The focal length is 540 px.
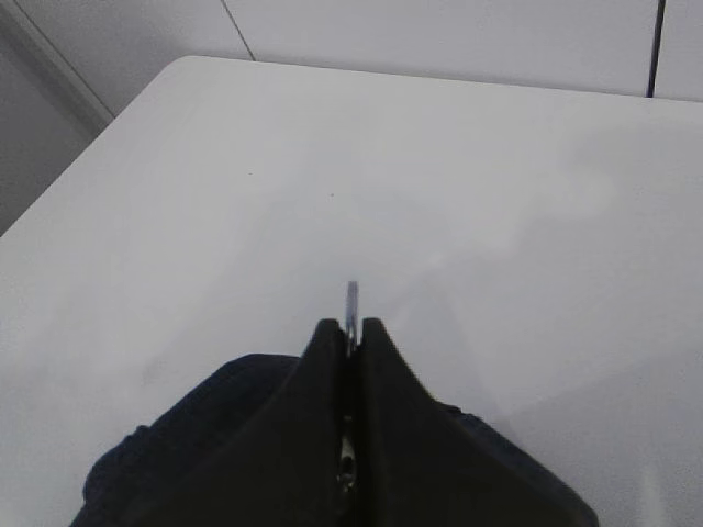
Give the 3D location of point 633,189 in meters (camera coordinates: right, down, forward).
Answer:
(0.171, -0.033, 0.332)

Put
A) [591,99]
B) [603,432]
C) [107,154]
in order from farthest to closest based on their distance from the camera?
[107,154] → [591,99] → [603,432]

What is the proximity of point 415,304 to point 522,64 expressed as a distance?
0.205m

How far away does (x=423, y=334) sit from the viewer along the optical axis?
0.326 m

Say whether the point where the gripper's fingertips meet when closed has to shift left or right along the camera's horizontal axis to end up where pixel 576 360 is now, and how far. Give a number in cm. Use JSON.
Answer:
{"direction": "right", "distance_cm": 11.8}

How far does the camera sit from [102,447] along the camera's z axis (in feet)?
1.184

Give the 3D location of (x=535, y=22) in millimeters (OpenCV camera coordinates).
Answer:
(124, -152, 373)

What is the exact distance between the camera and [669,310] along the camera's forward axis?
284 millimetres

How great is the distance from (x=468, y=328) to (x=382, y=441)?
253 millimetres

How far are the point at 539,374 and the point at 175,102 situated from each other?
0.488 metres

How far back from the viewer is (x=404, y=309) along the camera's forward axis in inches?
13.41

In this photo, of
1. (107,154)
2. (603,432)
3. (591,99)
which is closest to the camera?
(603,432)

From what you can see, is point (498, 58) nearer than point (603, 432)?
No

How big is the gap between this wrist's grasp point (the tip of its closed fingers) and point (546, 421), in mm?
192

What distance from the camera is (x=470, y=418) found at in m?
0.286

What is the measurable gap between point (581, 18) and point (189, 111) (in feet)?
1.294

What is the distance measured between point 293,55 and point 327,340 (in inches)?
19.50

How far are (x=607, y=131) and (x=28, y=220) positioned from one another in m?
0.549

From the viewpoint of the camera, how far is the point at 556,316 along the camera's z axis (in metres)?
0.303

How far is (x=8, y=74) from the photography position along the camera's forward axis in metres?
0.862

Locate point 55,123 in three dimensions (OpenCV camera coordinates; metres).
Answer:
(-0.521, -0.210, 0.950)

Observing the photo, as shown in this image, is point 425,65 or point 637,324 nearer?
point 637,324

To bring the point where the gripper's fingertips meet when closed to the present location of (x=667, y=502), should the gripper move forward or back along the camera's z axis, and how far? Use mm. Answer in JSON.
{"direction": "forward", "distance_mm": 114}

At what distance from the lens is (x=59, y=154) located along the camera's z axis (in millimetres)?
979

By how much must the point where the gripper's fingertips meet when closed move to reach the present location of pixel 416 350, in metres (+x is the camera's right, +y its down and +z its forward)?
(0.039, 0.038, 0.200)

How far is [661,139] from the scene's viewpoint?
0.346 meters
